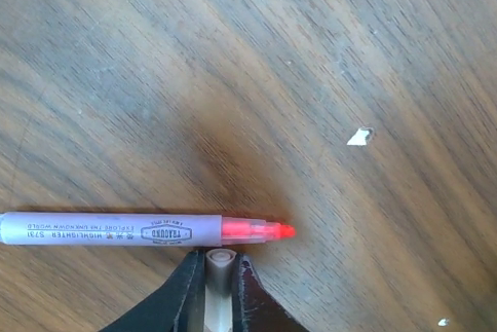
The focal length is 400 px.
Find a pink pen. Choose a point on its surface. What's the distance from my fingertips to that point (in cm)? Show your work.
Where the fingertips would meet: at (219, 263), depth ≈ 14.8 cm
Pink pen: at (14, 227), depth ≈ 13.4 cm
Ahead = object depth − fingertip depth = 13.4 − 14.8 = -1.4 cm
Right of the fingertips ≈ -6.8 cm
Down from the fingertips ≈ -1.4 cm
Total distance = √(ahead² + right² + down²) = √((-1.4)² + (-6.8)² + (-1.4)²) = 7.1 cm
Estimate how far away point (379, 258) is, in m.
0.151
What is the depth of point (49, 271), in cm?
15.2
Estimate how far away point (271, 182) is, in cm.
14.0
